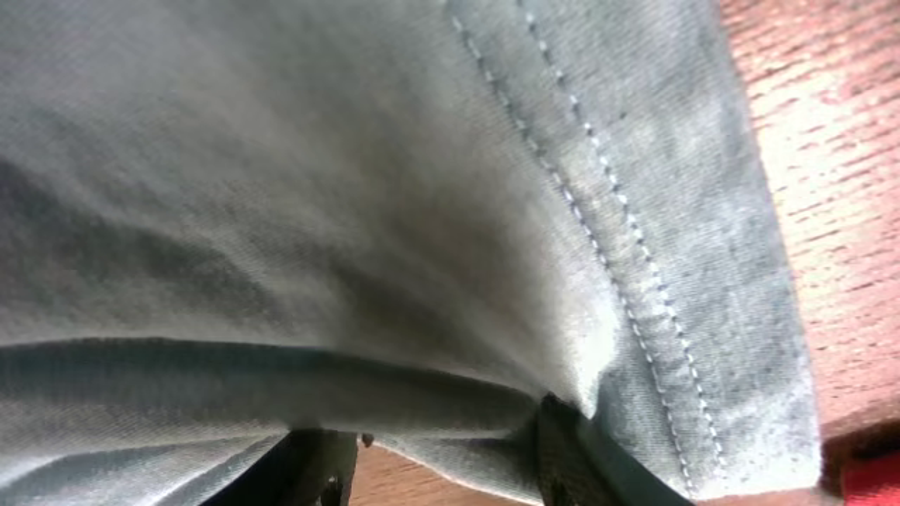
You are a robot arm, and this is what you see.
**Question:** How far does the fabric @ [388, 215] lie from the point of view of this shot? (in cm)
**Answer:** ~6.8 cm

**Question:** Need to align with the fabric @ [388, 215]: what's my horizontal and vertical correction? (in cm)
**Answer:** Left: 0.8 cm, then up: 4.8 cm

